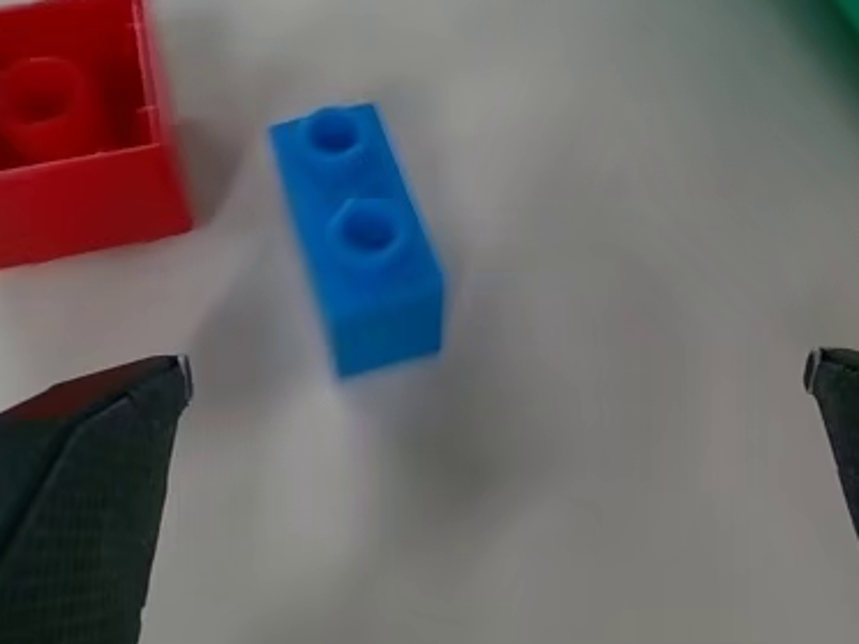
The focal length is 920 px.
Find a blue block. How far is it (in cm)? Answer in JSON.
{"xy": [372, 268], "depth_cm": 11.2}
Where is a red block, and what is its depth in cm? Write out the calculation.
Location: (45, 146)
Edge pixels: (14, 8), (63, 255)
Size in pixels = sqrt((63 - 14)**2 + (255 - 8)**2) = 252 px
Physical size ~ 3.5 cm
Depth = focal length * physical size / size in pixels = 920 * 3.5 / 252 = 12.8 cm
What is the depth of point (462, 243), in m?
0.139
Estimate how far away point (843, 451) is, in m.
0.095
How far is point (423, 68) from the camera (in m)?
0.156
